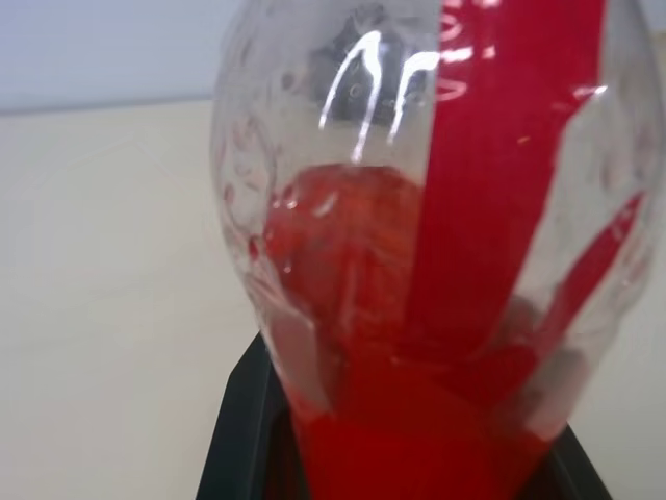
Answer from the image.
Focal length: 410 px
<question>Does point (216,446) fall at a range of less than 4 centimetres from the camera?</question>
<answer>nope</answer>
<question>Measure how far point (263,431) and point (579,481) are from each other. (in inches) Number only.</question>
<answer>2.0</answer>
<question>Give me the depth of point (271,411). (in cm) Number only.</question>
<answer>6.4</answer>
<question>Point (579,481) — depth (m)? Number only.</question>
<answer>0.064</answer>
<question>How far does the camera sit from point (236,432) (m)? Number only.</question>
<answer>0.061</answer>
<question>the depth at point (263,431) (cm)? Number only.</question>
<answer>6.1</answer>
